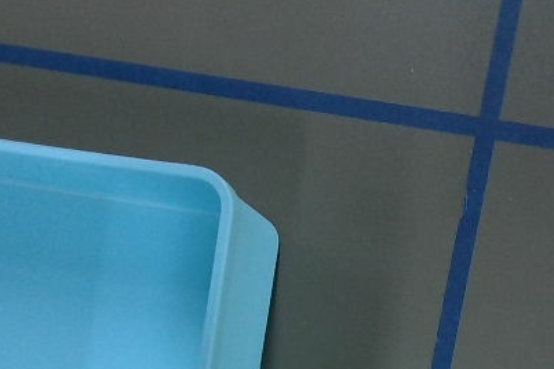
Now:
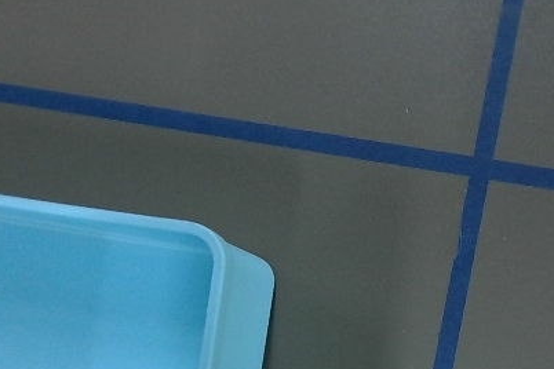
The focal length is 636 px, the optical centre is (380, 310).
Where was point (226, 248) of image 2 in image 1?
[234, 199]
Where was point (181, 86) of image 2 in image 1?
[185, 46]
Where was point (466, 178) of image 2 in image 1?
[471, 138]
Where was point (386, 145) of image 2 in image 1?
[391, 105]
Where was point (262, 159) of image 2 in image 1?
[267, 119]
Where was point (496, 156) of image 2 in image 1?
[502, 116]
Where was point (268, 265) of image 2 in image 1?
[272, 226]
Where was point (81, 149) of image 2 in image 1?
[84, 110]
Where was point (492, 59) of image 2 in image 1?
[498, 19]
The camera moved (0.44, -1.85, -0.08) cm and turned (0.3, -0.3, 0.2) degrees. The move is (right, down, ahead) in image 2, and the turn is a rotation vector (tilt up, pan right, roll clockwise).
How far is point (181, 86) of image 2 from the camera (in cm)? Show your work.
Same point in image 1: (185, 46)
Lens distortion: small
With the camera's turn undone = (185, 46) rotated by (-0.3, 0.3, -0.2) degrees = (188, 51)
Disparity in y = 51 - 86 = -35 px
Pixels from centre = 51 - 310 = -259 px
Depth = (focal length * move down - pixels from centre * move ahead) / disparity = (636 * (-1.85) - (-259) * (-0.08)) / (-35) = (-1176.6 - 20.72) / (-35) = -1197.32 / (-35) = 34.2 cm
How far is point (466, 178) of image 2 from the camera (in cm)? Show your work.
Same point in image 1: (471, 138)
Lens distortion: small
With the camera's turn undone = (471, 138) rotated by (-0.3, 0.3, -0.2) degrees = (474, 141)
Disparity in y = 141 - 178 = -37 px
Pixels from centre = 141 - 310 = -169 px
Depth = (focal length * move down - pixels from centre * move ahead) / disparity = (636 * (-1.85) - (-169) * (-0.08)) / (-37) = (-1176.6 - 13.52) / (-37) = -1190.12 / (-37) = 32.2 cm
